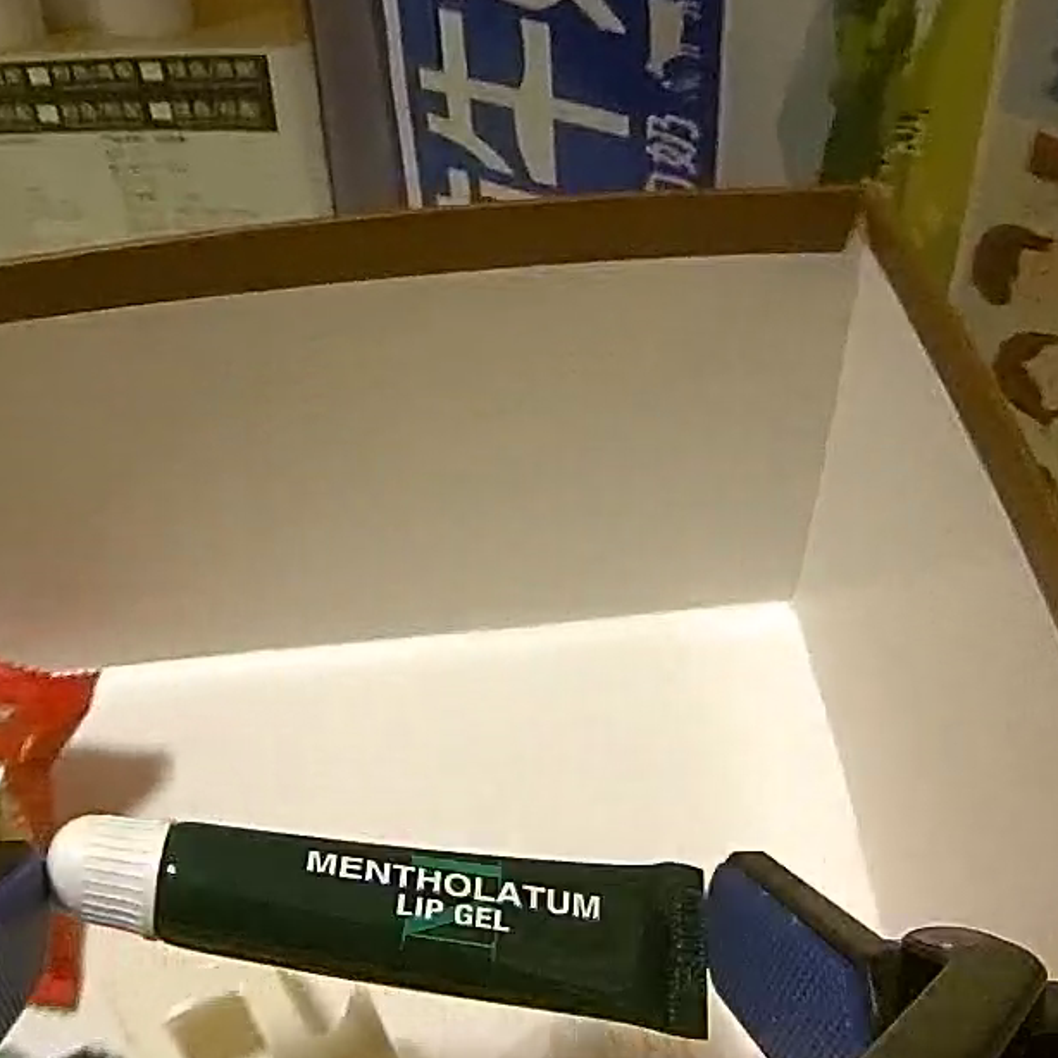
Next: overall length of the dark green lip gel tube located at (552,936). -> 7.2 centimetres
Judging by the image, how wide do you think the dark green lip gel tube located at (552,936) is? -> 1.5 centimetres
